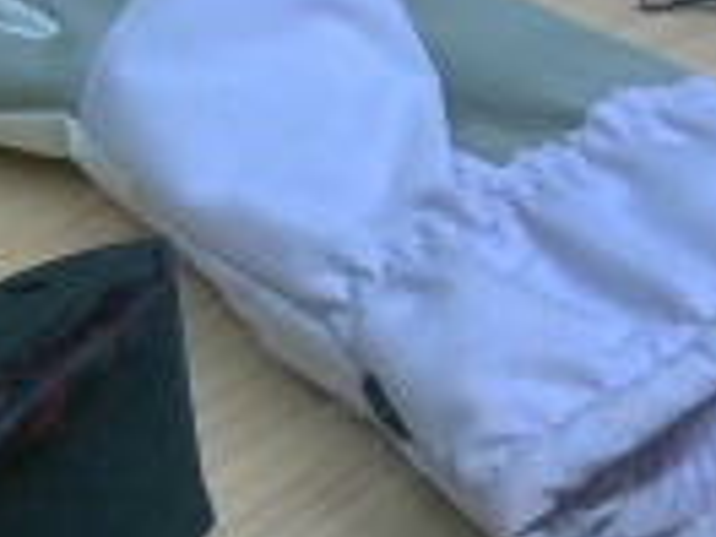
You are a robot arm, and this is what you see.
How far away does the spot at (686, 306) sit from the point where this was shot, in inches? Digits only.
5.8

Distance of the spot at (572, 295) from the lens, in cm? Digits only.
15.6

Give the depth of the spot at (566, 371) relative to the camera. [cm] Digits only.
14.3

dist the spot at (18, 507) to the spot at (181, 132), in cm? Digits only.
12.7

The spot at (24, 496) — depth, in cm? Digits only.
7.8

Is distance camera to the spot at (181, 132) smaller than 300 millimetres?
Yes

